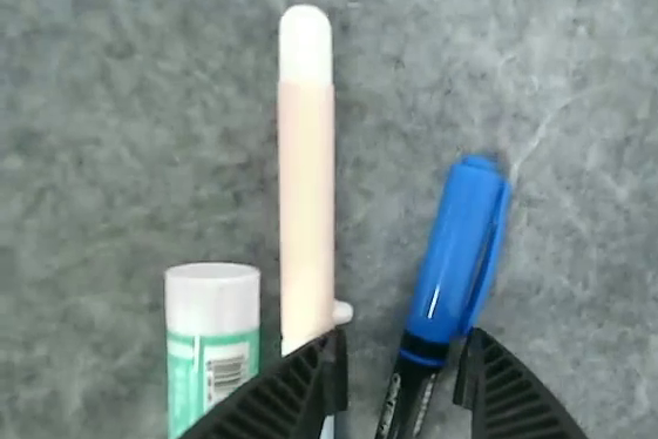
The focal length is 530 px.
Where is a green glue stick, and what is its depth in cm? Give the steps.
Pixel: (211, 332)
Edges: (167, 353), (259, 351)
Apparent size = √((259 - 167)² + (353 - 351)²) = 92 px
Real size ≈ 1.9 cm
Distance = focal length × real size / apparent size = 530 × 1.9 / 92 = 10.9 cm
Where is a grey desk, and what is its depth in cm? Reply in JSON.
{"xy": [609, 120], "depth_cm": 12.3}
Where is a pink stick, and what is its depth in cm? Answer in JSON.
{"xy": [306, 155], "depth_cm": 11.5}
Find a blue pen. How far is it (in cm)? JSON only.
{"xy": [455, 255], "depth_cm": 11.9}
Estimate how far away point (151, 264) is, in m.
0.126
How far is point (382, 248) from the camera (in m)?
0.126
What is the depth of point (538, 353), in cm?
12.9
